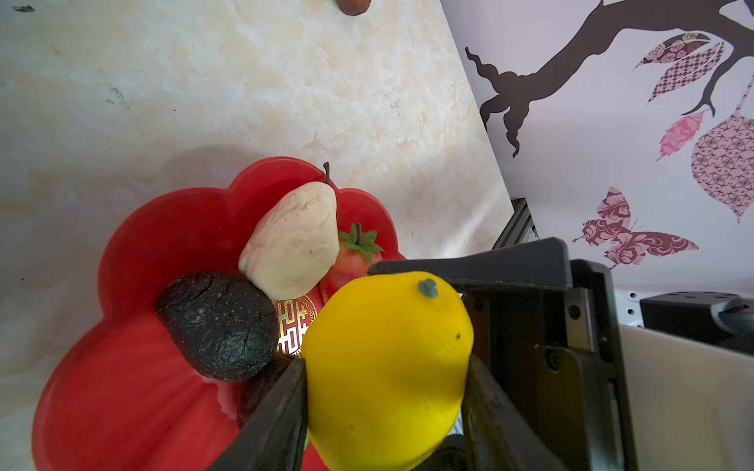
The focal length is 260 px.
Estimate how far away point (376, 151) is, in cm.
34.4
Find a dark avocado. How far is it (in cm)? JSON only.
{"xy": [220, 326], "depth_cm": 15.9}
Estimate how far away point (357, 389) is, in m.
0.080
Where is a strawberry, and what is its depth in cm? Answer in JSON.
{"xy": [354, 261], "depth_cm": 22.9}
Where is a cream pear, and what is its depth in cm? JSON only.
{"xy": [293, 240], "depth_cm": 18.3}
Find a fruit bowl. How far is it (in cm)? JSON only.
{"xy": [122, 367], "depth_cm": 14.5}
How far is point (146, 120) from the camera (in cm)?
19.2
